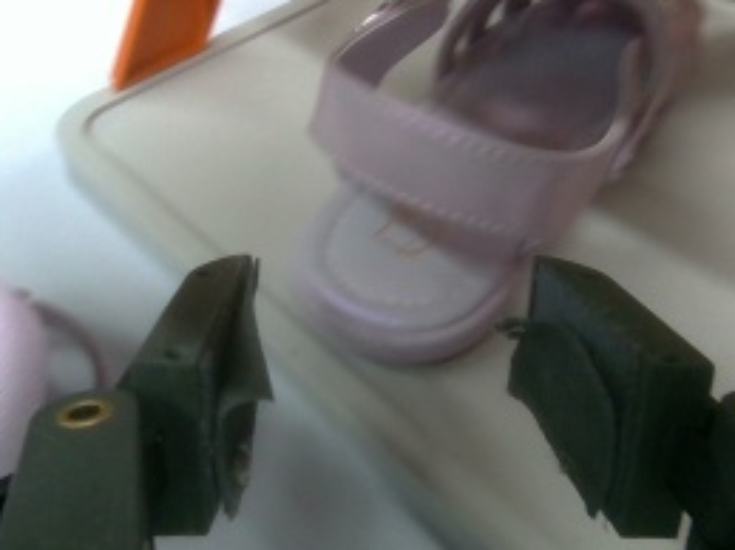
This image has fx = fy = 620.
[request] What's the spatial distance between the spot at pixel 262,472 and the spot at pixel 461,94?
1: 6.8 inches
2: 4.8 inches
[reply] 2
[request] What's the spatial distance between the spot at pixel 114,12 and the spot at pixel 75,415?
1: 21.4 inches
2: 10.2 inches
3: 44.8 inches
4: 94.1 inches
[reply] 2
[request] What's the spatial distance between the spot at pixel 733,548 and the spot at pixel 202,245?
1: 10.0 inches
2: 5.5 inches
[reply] 2
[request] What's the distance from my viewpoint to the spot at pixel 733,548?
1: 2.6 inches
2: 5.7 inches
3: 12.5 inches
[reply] 1
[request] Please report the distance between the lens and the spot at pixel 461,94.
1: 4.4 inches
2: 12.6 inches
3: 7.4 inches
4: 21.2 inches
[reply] 3
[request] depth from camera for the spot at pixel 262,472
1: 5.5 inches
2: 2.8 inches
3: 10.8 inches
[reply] 1
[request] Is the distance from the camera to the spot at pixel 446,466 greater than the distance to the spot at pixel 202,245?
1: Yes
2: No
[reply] 2
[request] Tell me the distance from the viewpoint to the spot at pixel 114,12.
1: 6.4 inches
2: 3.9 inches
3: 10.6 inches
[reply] 3
